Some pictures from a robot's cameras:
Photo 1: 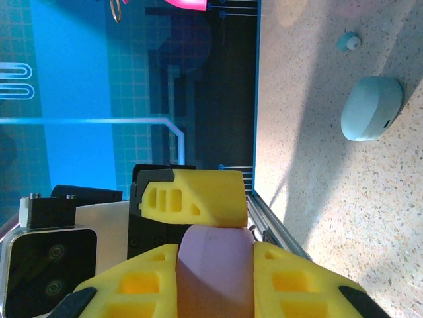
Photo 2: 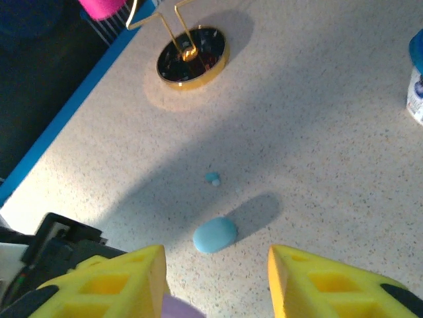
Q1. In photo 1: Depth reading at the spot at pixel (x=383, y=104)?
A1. 20.2cm

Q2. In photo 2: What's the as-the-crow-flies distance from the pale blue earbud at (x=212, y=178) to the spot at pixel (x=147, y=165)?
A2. 13.9cm

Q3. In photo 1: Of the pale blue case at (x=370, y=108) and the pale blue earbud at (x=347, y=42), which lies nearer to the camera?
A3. the pale blue case

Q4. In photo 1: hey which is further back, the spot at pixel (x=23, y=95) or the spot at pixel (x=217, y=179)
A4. the spot at pixel (x=23, y=95)

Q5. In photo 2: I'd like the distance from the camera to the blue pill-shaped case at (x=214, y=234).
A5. 34.3cm

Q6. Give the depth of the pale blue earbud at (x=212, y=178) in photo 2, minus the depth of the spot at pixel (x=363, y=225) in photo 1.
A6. 14.1cm

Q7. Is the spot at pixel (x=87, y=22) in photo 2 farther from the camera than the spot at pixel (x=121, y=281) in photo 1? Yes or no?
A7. yes

